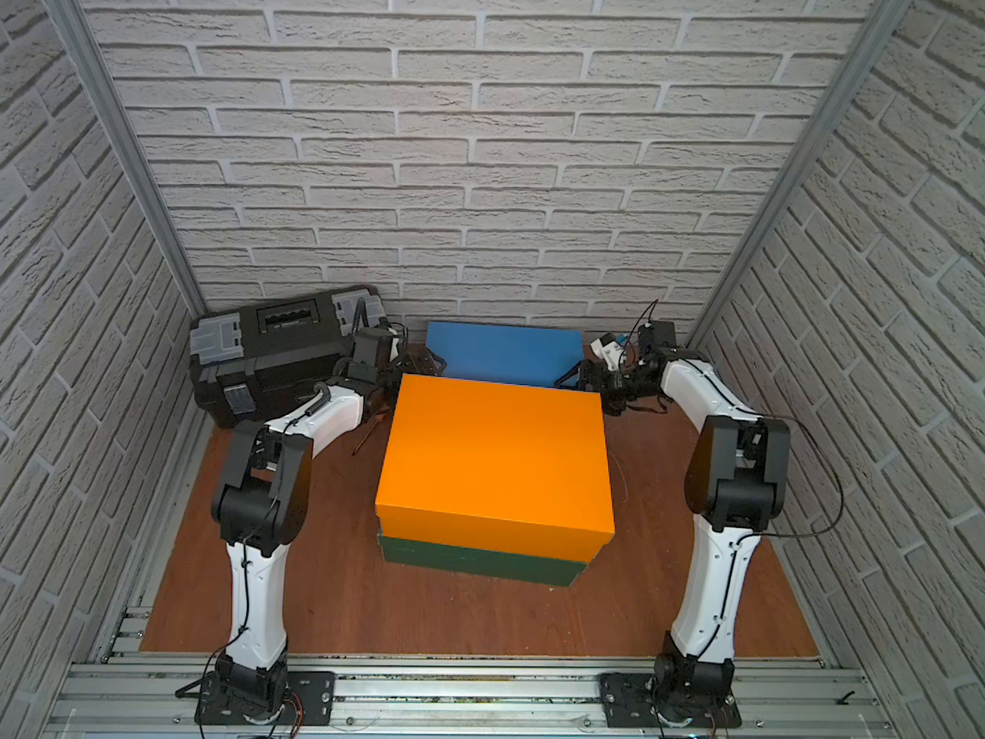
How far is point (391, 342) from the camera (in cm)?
83.5
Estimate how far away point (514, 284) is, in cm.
114.3
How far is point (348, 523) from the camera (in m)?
0.944
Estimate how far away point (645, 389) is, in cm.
87.6
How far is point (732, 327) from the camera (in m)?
1.119
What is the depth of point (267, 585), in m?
0.594
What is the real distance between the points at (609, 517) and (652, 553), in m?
0.287
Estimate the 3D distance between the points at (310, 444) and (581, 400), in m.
0.461
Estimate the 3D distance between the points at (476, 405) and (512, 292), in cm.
44.5
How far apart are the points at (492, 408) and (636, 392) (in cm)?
27.4
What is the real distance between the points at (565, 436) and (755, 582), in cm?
45.6
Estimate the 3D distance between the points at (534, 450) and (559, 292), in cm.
52.8
